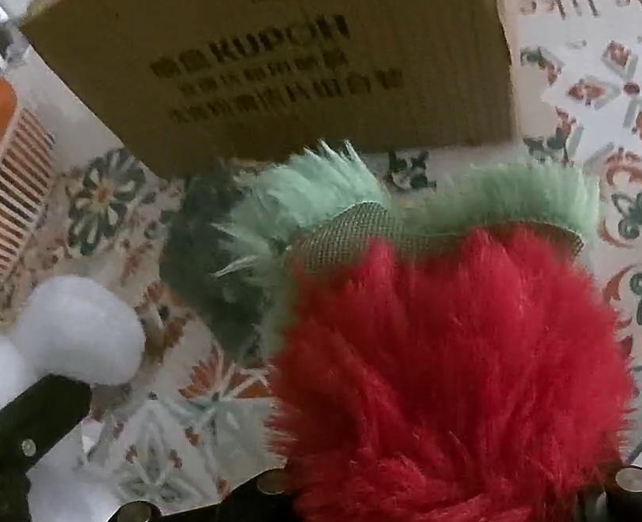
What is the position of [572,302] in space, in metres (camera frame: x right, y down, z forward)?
(0.041, 0.007, 0.071)

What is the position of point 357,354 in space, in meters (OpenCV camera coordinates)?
(0.006, 0.015, 0.079)

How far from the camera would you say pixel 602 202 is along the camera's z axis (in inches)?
7.78

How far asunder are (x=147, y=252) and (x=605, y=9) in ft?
1.10

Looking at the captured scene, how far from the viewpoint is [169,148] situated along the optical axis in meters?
0.29

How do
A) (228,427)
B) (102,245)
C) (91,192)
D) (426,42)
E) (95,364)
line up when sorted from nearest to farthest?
(95,364), (426,42), (228,427), (102,245), (91,192)

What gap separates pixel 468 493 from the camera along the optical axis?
2.53 inches

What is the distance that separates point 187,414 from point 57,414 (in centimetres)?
11.8

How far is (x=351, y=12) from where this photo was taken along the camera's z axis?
17.0 centimetres

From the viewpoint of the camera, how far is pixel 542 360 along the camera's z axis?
0.217 feet

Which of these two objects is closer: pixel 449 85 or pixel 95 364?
pixel 95 364

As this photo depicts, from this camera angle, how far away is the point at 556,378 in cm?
6.5

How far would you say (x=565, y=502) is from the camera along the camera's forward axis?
2.45 inches

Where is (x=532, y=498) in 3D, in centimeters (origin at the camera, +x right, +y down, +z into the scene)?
(3.0, 3.6, 6.2)

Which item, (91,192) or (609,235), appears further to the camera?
(91,192)

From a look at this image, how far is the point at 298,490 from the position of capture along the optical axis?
0.08 m

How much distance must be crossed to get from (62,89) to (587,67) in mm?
543

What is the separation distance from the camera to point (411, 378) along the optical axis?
7.3 cm

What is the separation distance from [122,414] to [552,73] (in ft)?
1.05

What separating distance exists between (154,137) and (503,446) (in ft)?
0.88

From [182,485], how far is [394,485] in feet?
0.68

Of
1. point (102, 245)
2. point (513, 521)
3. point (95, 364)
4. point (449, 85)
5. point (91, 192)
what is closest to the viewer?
point (513, 521)

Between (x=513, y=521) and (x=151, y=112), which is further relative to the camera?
(x=151, y=112)
